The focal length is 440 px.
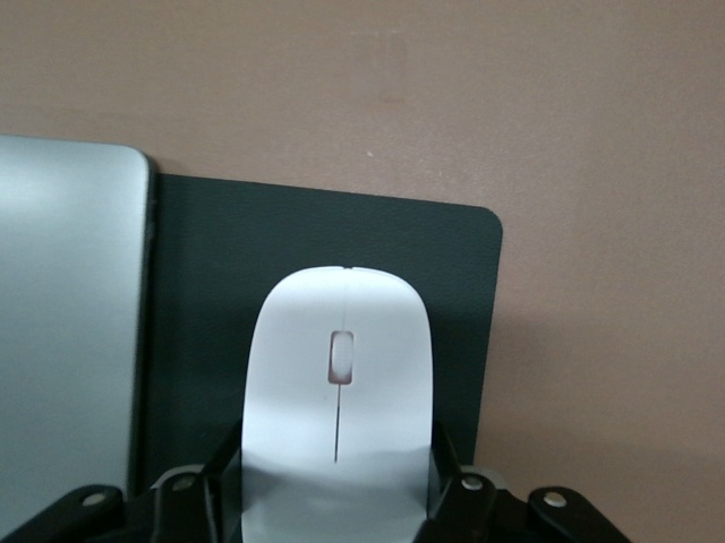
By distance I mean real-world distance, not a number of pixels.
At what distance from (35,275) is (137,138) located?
7.3 cm

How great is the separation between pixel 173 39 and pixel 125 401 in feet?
0.522

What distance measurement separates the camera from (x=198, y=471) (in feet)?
0.404

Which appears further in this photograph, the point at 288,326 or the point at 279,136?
the point at 279,136

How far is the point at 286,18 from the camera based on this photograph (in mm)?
189

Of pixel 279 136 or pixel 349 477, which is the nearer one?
pixel 349 477

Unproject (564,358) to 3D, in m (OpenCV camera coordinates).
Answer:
(0.088, 0.036, 0.193)

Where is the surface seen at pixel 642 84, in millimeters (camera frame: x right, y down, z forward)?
(119, -83, 187)

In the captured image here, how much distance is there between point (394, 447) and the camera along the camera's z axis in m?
0.130

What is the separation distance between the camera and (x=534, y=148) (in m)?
0.189

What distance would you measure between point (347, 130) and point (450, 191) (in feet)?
0.171

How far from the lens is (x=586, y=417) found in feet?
0.637

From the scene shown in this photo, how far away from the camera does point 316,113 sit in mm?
191

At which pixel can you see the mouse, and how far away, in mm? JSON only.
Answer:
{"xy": [338, 395], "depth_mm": 131}

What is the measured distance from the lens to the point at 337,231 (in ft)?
0.626

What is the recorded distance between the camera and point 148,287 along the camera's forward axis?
19.2cm

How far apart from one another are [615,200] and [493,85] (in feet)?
0.239
